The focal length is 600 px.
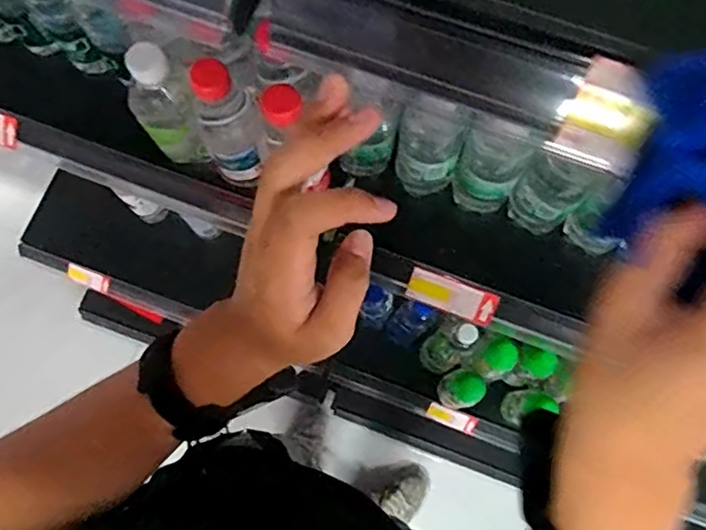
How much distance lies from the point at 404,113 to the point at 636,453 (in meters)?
0.335

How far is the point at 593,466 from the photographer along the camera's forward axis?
0.266 m

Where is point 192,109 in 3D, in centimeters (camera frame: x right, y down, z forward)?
(-14.9, -14.4, 55.3)

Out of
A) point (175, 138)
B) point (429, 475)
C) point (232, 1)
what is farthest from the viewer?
point (429, 475)

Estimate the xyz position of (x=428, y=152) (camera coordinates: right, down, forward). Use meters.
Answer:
(0.068, -0.101, 0.538)

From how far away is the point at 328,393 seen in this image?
1.457 meters

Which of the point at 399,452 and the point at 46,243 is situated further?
the point at 399,452

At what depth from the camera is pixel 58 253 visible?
123.5 centimetres

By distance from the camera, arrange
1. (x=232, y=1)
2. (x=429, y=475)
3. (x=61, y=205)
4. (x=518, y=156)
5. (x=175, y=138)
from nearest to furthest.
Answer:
(x=232, y=1), (x=518, y=156), (x=175, y=138), (x=61, y=205), (x=429, y=475)

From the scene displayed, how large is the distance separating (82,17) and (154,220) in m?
0.677

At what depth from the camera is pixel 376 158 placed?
57.7cm

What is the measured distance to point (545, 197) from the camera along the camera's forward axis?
1.745ft

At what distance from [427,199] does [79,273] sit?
876 millimetres

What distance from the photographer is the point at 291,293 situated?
286 mm

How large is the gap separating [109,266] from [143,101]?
79.4 centimetres

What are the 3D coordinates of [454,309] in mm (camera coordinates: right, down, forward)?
(107, 47, 630)

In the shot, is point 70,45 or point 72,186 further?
point 72,186

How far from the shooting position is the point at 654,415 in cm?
23.7

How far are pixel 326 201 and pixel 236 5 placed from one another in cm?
9.9

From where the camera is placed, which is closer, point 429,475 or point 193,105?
point 193,105

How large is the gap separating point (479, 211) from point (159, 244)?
0.835 metres

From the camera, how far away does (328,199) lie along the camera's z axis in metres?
0.260

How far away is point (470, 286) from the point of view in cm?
61.7
